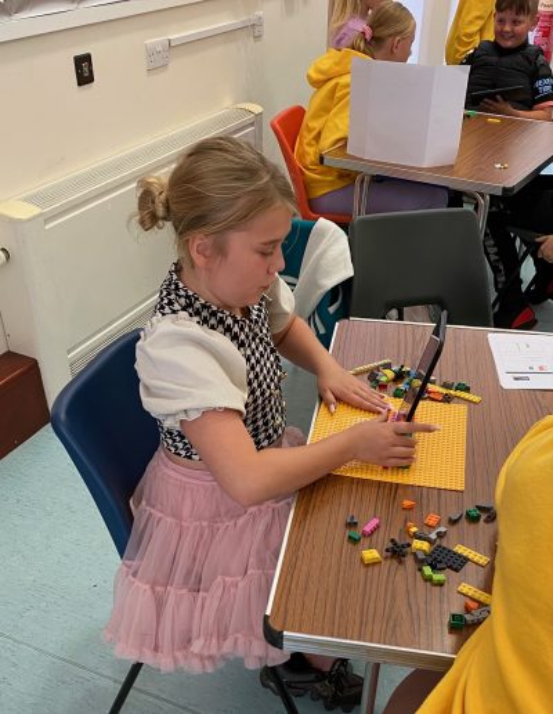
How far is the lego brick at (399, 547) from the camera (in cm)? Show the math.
Edges: (386, 546), (409, 552)
Actual span ≈ 3.1 cm
Apparent span = sqrt((409 - 386)^2 + (552 - 546)^2) = 24 px
Focal length ≈ 690 px
Depth = focal length * actual span / apparent span = 690 * 3.1 / 24 = 89.1 cm
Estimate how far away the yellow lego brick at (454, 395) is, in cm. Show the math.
Edges: (427, 387), (480, 400)
Actual span ≈ 10.0 cm
Apparent span = sqrt((480 - 427)^2 + (400 - 387)^2) = 55 px
Depth = focal length * actual span / apparent span = 690 * 10.0 / 55 = 125.5 cm
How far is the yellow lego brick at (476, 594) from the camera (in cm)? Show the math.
Edges: (458, 586), (490, 601)
Actual span ≈ 4.5 cm
Apparent span = sqrt((490 - 458)^2 + (601 - 586)^2) = 35 px
Depth = focal length * actual span / apparent span = 690 * 4.5 / 35 = 88.7 cm
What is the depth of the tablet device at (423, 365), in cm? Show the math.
Edges: (447, 315), (405, 418)
Actual span ≈ 17.0 cm
Apparent span = sqrt((447 - 405)^2 + (418 - 315)^2) = 111 px
Depth = focal length * actual span / apparent span = 690 * 17.0 / 111 = 105.7 cm
